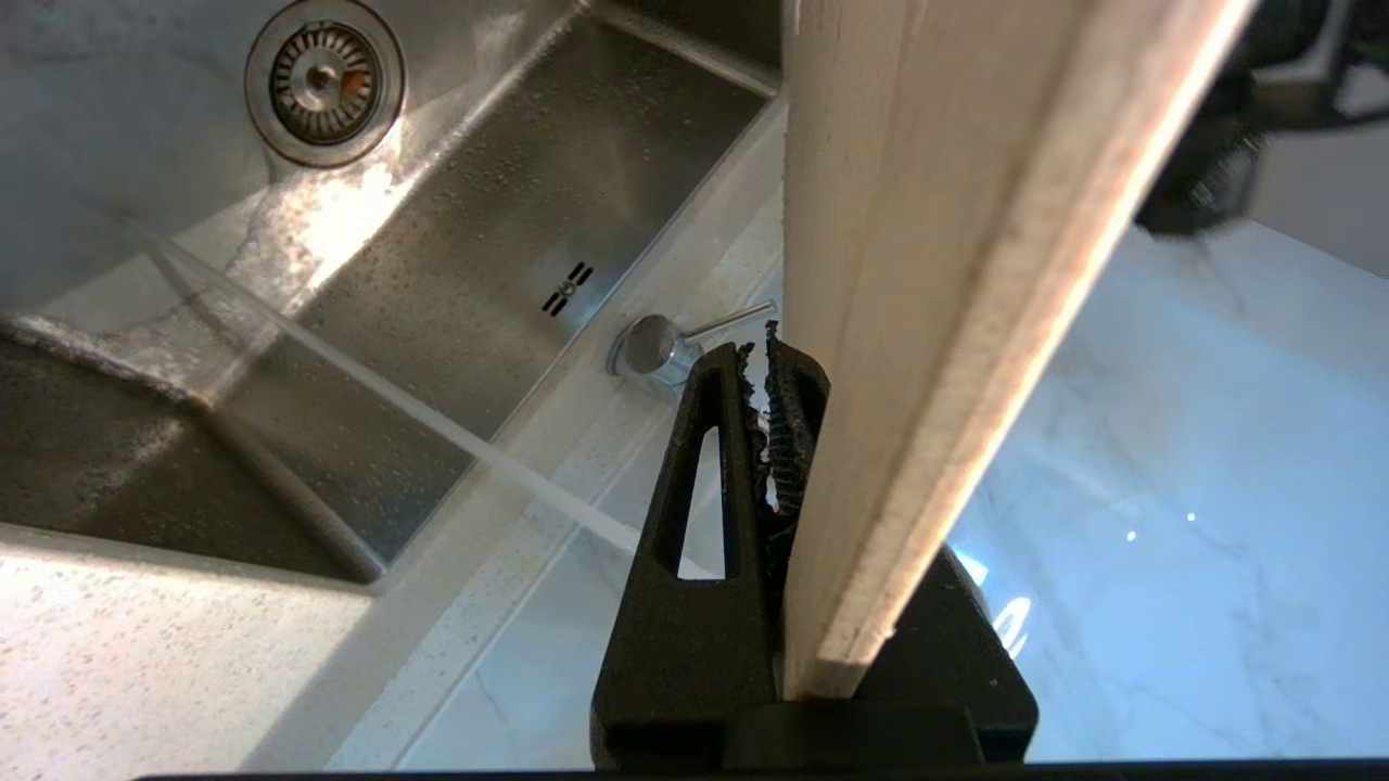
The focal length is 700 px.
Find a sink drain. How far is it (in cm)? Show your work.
Location: (326, 74)
Endpoints: (245, 83), (403, 83)
Size in pixels = 403 - 245 = 158 px
Real size ≈ 10.7 cm
Depth = focal length × real size / size in pixels = 700 × 10.7 / 158 = 47.4 cm
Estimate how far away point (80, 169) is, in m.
0.357
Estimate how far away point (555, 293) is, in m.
0.525
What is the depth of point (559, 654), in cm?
52.4
